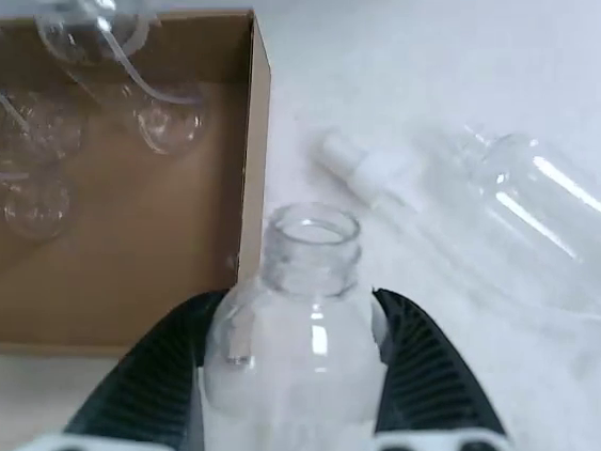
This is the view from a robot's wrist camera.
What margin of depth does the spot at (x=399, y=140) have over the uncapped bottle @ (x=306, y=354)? Roughly 14.3 centimeters farther from the camera.
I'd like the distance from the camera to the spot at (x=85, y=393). Looks like 22.9 centimeters.
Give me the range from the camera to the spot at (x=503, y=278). Close to 22.8 centimeters.
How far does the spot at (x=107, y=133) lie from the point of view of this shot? Around 28.6 centimeters.
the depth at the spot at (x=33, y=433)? I'd estimate 22.6 centimeters.
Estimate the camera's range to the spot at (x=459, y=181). Looks like 24.2 centimeters.
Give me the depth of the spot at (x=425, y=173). It's 24.5 centimeters away.
